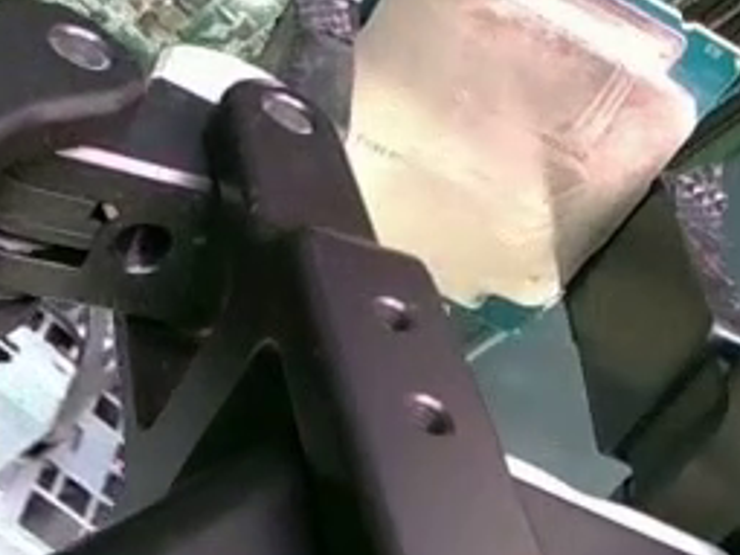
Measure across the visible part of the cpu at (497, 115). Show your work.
True span ≈ 4.2 cm
Opposite edges: (358, 31), (637, 199)
Span in pixels = √((637 - 358)² + (199 - 31)²) = 326 px
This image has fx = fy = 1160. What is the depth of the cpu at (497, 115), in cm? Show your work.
Depth = focal length · true span / span in pixels = 1160 · 4.2 / 326 = 14.9 cm
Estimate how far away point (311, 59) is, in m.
0.129
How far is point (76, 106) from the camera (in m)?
0.096
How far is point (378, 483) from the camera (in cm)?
7.0
